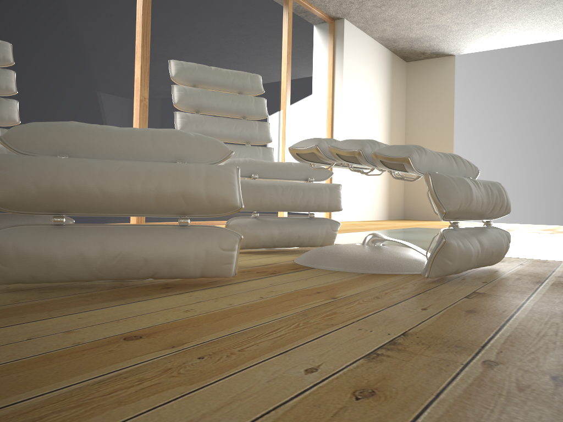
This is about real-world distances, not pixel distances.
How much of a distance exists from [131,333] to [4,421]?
0.31m

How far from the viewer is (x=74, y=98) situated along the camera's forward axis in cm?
314

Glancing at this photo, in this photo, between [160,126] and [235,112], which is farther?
[160,126]

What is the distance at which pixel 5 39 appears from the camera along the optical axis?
278 centimetres

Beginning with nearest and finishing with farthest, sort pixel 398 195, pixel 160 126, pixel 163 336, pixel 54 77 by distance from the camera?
pixel 163 336, pixel 54 77, pixel 160 126, pixel 398 195

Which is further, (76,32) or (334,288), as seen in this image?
(76,32)

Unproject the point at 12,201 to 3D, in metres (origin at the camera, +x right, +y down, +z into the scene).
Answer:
(-0.57, 0.01, 1.04)

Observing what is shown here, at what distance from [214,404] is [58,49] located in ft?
10.1

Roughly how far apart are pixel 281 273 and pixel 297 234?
0.65 meters

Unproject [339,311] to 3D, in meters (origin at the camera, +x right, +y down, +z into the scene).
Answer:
(0.11, 0.22, 0.94)

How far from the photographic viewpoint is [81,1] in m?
3.17

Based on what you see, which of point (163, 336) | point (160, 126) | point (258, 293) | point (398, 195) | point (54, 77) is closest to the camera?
point (163, 336)

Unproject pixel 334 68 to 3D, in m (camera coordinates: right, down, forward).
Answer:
(0.65, -1.55, 5.93)

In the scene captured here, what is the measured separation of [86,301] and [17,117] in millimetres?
1678

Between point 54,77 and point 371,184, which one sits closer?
point 54,77

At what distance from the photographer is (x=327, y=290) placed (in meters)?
1.16

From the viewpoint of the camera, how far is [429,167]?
1.45m

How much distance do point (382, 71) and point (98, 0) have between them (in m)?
4.47

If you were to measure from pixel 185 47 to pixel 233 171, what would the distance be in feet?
9.84

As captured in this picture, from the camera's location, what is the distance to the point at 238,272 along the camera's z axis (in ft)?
4.68

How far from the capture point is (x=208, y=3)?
4.14 m

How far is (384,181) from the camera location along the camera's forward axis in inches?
273

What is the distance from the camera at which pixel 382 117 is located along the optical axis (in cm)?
686
